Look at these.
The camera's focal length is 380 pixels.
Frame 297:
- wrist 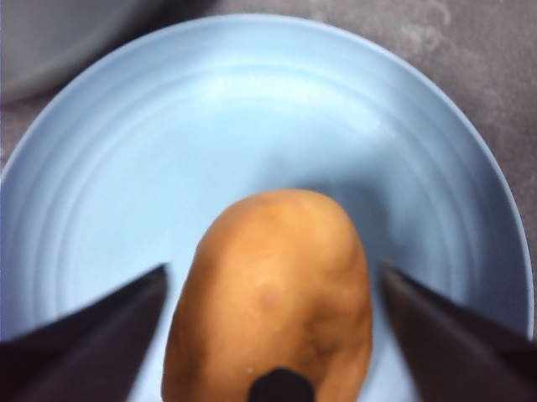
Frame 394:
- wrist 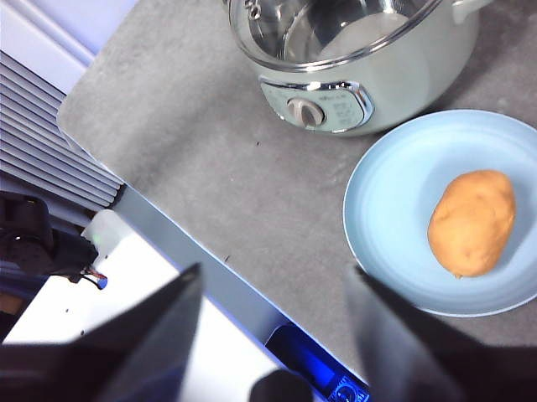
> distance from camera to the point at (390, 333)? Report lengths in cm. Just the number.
9.4
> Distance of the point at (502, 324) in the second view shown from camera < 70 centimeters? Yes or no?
yes
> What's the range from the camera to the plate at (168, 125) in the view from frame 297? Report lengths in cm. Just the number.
16.8
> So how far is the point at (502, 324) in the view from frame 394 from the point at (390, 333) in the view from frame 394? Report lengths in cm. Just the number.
29.0
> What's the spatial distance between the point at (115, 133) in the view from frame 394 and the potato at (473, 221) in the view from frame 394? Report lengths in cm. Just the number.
56.5
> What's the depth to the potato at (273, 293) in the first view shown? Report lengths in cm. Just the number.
9.6
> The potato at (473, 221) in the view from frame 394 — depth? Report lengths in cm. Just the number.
30.5
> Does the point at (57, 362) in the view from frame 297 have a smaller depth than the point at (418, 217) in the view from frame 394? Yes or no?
yes
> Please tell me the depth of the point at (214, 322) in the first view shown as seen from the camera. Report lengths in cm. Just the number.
9.7
